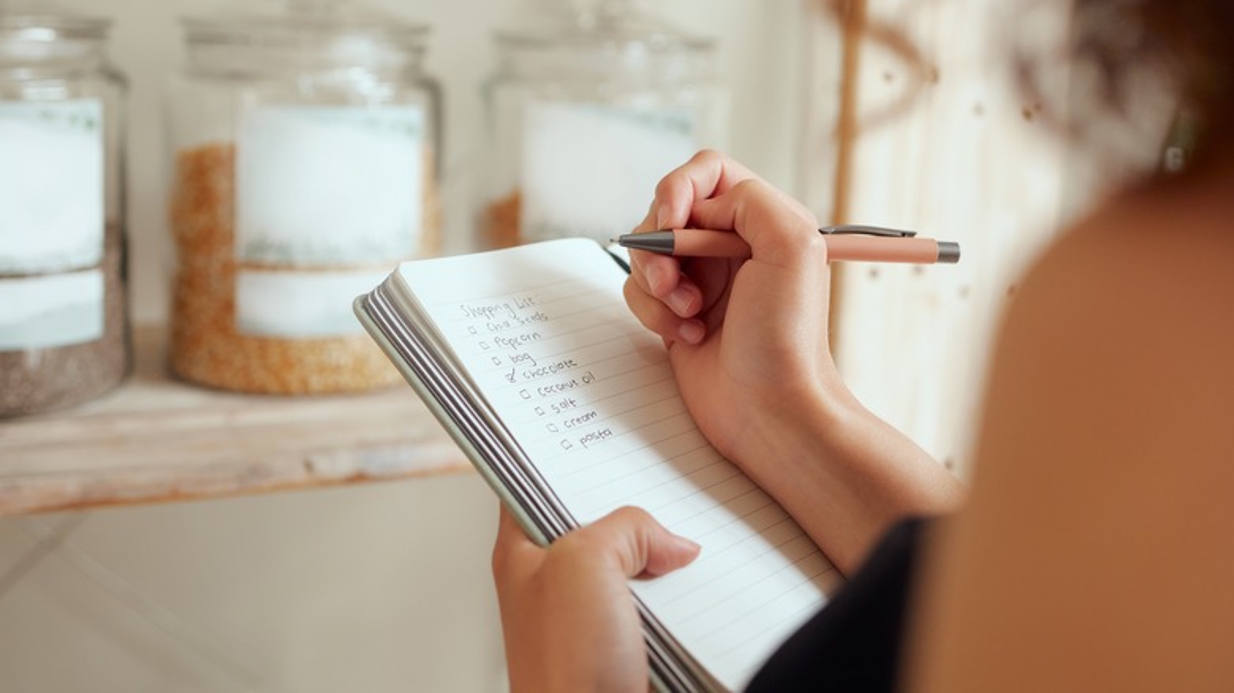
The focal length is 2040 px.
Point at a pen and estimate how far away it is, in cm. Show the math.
Pixel: (837, 244)
Opposite edges: (616, 241), (957, 247)
Size in the image = √((957 - 616)² + (247 - 241)²) = 341 px
Real size ≈ 14.3 cm
Distance from the camera = focal length × real size / size in the image = 2040 × 14.3 / 341 = 85.5 cm
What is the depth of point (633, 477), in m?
0.795
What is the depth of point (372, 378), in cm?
107.7
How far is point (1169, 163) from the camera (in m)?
0.537
